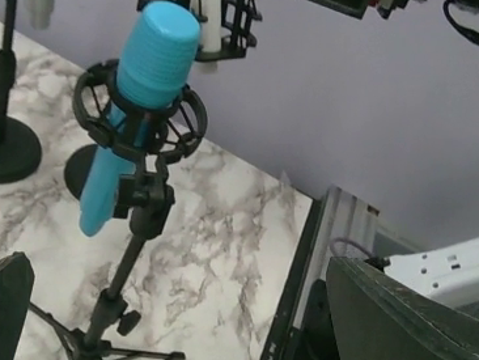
Input: Left or right: which way must the jaws travel to line up with the small tripod stand at (145, 193)?
[A] left
[B] right
Output: A
Input: Along the line the hand is pointing, how far ahead of the fingertips does the small tripod stand at (145, 193) lie?
[A] 12 cm
[B] 24 cm
[C] 6 cm
Output: A
